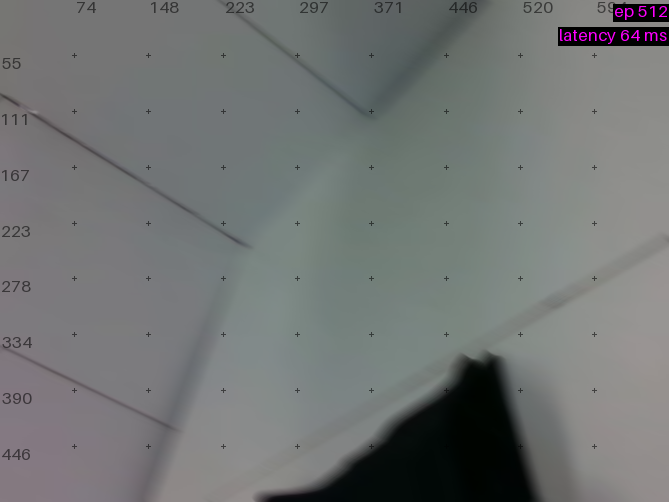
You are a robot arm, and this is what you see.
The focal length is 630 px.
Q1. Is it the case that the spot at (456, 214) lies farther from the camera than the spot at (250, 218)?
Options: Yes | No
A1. No

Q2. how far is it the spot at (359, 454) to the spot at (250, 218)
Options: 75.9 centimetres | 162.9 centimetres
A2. 75.9 centimetres

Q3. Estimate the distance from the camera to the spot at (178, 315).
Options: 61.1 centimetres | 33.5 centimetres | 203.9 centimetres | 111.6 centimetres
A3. 111.6 centimetres

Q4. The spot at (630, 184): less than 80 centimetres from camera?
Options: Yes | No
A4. Yes

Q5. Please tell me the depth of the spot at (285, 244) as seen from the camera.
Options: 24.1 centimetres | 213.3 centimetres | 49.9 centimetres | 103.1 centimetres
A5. 103.1 centimetres

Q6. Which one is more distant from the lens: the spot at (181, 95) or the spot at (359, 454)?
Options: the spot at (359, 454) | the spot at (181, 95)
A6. the spot at (181, 95)

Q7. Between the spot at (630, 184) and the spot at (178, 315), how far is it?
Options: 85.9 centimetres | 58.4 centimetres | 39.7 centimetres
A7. 85.9 centimetres

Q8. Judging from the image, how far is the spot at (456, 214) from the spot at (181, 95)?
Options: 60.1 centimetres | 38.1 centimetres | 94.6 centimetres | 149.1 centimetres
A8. 60.1 centimetres

